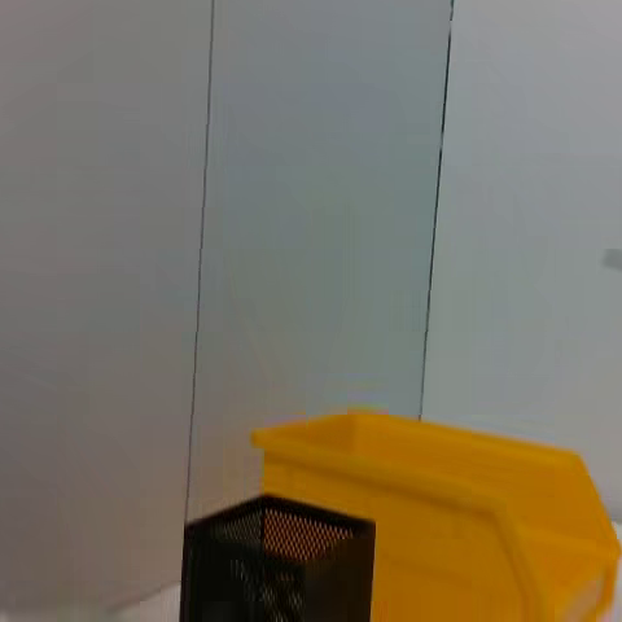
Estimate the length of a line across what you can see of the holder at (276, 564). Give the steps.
True size ≈ 9.5 cm
Edge pixels: (183, 559), (373, 559)
Size in pixels = 373 - 183 = 190 px
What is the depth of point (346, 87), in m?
0.704
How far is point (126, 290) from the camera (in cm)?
49.5
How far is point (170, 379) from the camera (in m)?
0.538
